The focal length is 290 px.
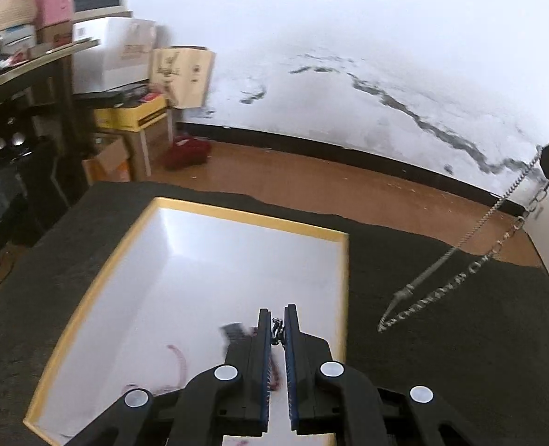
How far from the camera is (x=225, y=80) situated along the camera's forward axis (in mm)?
1451

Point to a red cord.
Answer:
(178, 356)

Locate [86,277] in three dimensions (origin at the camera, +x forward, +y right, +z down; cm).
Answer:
(36.2, -28.7, 7.8)

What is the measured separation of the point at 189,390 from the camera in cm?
6.6

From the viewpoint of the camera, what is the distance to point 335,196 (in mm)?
1384

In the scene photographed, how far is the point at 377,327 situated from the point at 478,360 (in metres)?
0.18

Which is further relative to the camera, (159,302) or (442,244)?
(442,244)

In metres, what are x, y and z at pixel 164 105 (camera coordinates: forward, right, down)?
(1.232, -0.529, -0.575)

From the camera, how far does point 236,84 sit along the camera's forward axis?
1.46m

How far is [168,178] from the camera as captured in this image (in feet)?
4.47

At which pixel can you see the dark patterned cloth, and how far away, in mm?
(458, 384), 288 mm

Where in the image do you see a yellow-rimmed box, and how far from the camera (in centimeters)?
(253,217), 34.0 centimeters

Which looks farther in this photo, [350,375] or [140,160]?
[140,160]

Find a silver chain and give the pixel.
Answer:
[404, 292]

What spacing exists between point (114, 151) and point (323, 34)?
1.14 meters

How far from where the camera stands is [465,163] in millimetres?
1449

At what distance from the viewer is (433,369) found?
0.31 metres

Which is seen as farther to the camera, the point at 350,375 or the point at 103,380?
the point at 103,380

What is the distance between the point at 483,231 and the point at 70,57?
228.7cm

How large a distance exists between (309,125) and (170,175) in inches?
31.88

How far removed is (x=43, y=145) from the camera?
2.430ft
